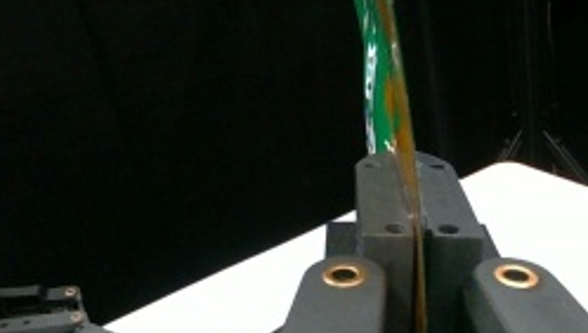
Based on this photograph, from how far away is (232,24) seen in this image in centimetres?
106.4

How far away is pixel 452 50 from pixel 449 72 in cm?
5.6

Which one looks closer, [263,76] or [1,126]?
[1,126]

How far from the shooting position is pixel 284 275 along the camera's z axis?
1.572 feet

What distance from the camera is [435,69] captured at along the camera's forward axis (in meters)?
1.315

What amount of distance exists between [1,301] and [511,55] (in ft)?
4.469

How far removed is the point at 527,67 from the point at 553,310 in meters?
1.444

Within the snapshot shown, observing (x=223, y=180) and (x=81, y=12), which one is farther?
(x=223, y=180)

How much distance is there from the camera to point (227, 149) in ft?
3.711

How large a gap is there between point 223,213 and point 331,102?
35.3cm

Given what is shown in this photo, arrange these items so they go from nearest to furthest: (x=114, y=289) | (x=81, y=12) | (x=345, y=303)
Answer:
(x=345, y=303)
(x=81, y=12)
(x=114, y=289)

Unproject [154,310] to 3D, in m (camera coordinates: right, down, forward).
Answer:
(-0.124, 0.131, 0.480)

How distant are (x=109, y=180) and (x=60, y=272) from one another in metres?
0.205

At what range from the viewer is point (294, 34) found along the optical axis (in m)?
1.119

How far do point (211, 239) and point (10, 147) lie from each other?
0.422 meters

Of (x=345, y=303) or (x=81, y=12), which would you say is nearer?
(x=345, y=303)

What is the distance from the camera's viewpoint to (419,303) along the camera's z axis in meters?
0.079

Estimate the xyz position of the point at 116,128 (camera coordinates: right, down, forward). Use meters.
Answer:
(-0.336, -0.072, 1.034)

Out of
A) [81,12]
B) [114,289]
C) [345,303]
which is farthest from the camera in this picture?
[114,289]

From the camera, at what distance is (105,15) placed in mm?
972

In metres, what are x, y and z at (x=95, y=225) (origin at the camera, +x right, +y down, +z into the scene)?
(-0.387, 0.118, 1.065)

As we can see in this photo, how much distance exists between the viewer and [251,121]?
1136mm

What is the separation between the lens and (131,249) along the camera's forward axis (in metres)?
1.104
